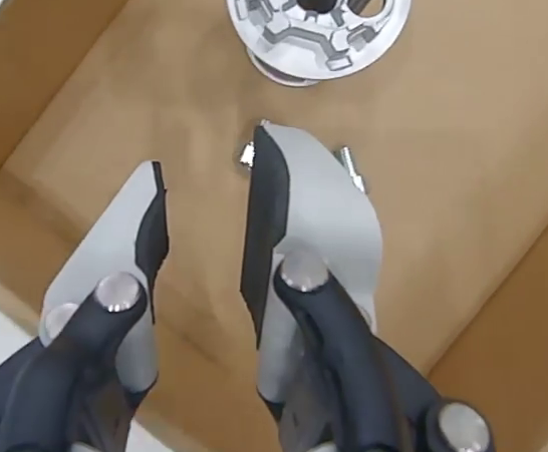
Query: In terms of depth, which comes first from the camera: pixel 494,247 or pixel 376,357? Answer in JSON.
Result: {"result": "pixel 376,357"}
Query: Looking at this photo, what's the depth of pixel 187,37 in centimeters? Answer in JSON.
Result: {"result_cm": 20.2}
Query: Pixel 469,79 is how far from the camera in centimeters? Answer in JSON.
Result: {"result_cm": 21.0}
Query: If you measured straight from pixel 494,247 to pixel 219,171 with a ruler, what would you get in centimeters? Answer in JSON.
Result: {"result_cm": 12.3}
Query: Using depth, how far is pixel 318,136 from pixel 376,357 in centimeters? Answer in JSON.
Result: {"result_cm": 14.1}
